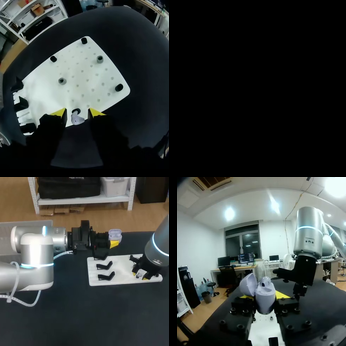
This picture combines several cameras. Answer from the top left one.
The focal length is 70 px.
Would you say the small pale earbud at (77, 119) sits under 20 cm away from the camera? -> Yes.
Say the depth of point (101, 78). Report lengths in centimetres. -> 12.8 cm.
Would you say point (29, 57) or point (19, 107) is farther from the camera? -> Point (29, 57).
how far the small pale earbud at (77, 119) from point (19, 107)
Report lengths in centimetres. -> 15.2 cm.
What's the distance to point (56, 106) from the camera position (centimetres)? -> 13.2 cm.
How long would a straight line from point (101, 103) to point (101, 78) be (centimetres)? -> 4.4 cm.
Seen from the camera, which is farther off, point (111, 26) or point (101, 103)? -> Point (111, 26).
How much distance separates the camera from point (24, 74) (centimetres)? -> 18.0 cm.
